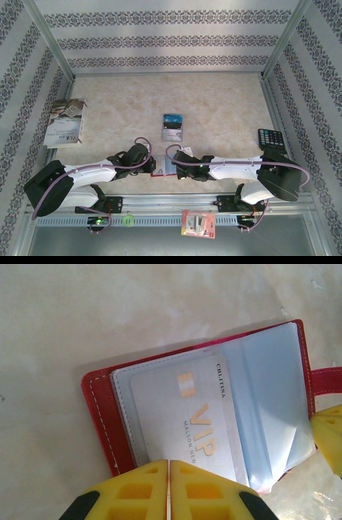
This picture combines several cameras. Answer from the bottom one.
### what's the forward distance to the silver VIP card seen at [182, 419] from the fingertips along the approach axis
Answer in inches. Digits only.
0.6

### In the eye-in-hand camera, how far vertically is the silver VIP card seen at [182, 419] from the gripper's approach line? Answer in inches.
up by 0.7

